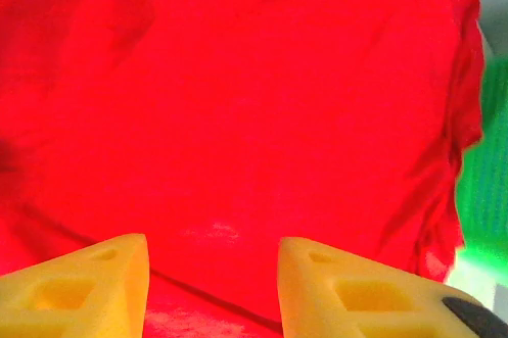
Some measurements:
From the jaws, how far left or right is the red cloth at 227,66? Tell me briefly.
Answer:
Roughly 1.0 cm to the right.
how much further forward from the jaw tips to the red cloth at 227,66
Tell me briefly.
Answer:
Roughly 18.8 cm ahead of the tips.
